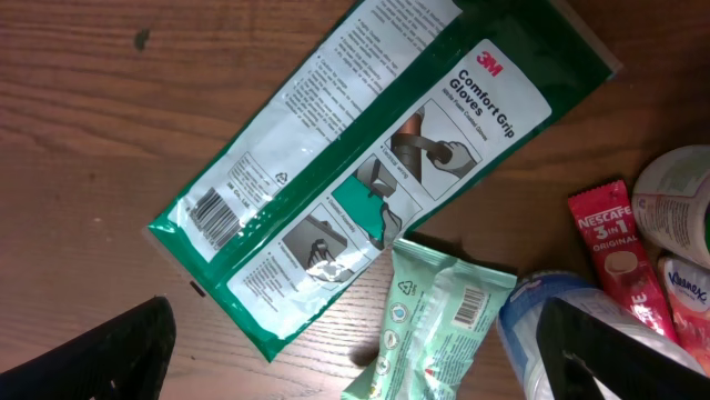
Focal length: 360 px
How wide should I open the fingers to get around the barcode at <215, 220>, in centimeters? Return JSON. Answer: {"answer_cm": 3.6}
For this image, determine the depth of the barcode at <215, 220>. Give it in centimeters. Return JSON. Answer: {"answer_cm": 25.8}
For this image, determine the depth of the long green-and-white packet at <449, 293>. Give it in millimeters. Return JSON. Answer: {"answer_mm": 236}
